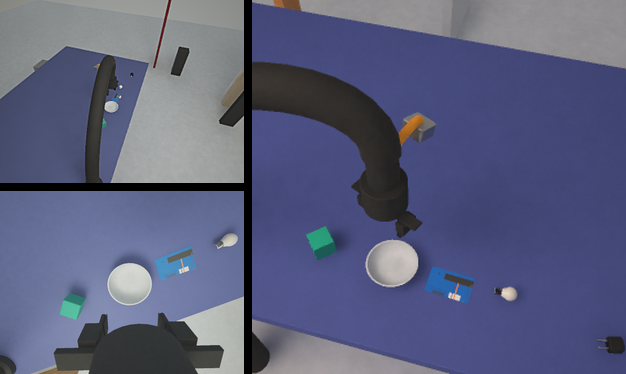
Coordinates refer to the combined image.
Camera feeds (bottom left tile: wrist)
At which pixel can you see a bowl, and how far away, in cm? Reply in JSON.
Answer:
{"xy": [129, 284], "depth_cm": 30.5}

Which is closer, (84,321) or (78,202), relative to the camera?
(78,202)

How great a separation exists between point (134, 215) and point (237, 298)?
1.065 feet

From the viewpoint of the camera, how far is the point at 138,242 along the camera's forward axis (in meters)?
0.280

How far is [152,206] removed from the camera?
0.259 metres

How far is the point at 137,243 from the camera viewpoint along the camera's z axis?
0.281 meters

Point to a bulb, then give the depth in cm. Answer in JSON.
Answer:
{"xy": [226, 241], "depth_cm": 25.6}

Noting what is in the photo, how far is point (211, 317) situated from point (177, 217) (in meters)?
1.221

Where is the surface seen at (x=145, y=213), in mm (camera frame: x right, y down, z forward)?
(49, -145, 263)

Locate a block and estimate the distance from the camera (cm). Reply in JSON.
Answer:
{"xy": [72, 306], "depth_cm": 28.4}

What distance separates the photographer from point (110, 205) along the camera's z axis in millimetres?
260

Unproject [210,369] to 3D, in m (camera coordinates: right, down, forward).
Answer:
(0.940, 0.923, 1.331)

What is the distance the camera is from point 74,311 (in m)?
0.289

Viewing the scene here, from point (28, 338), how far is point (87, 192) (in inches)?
16.34

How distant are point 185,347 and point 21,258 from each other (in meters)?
0.365

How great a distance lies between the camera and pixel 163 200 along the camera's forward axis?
0.256 metres

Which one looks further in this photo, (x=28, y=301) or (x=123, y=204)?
(x=28, y=301)

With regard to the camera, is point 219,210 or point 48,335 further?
point 48,335

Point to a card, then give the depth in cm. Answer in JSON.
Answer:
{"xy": [175, 263], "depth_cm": 29.2}

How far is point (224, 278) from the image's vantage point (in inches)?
11.84

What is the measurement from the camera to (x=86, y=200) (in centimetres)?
25.8
